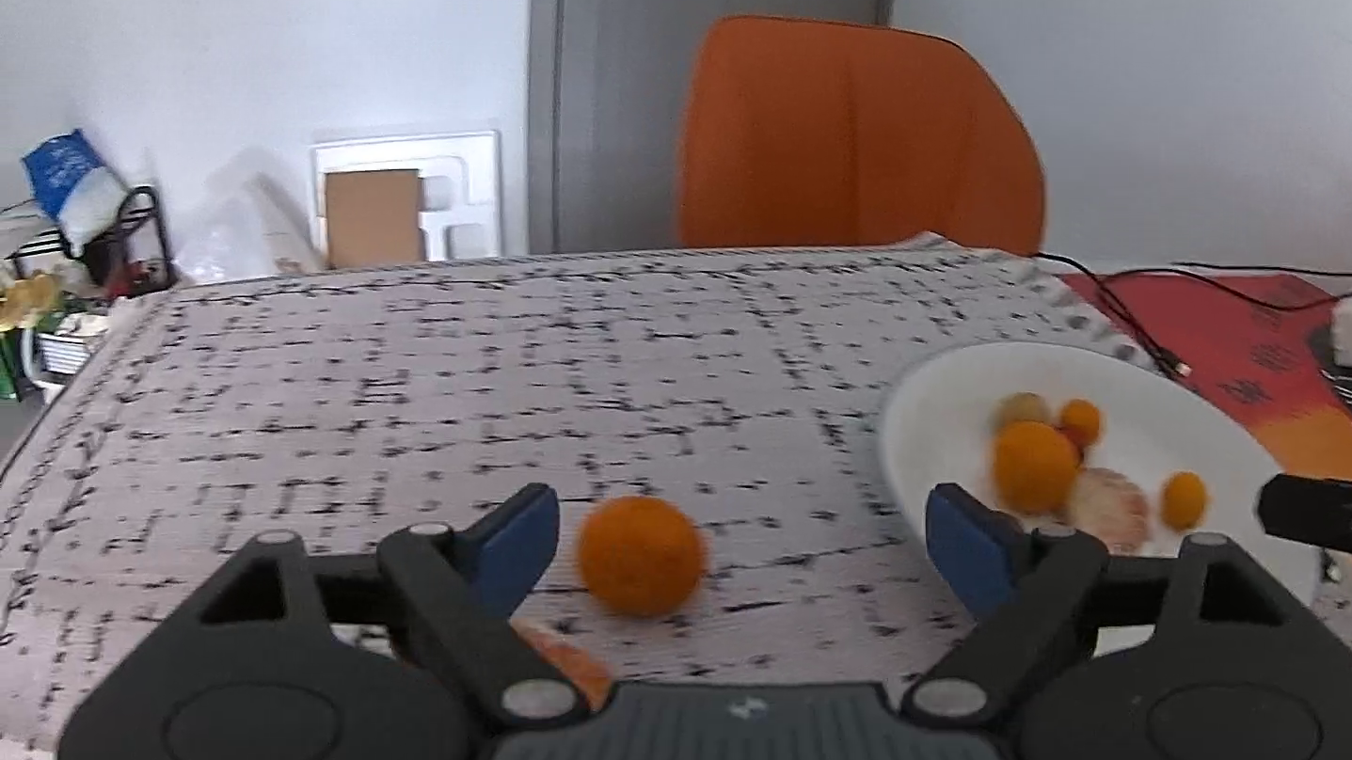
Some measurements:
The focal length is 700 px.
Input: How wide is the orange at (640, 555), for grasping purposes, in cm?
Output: 4.2 cm.
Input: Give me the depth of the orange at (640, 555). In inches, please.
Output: 8.3 in.
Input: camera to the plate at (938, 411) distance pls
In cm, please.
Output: 30.4 cm.
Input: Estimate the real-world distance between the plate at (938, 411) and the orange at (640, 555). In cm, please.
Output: 15.5 cm.
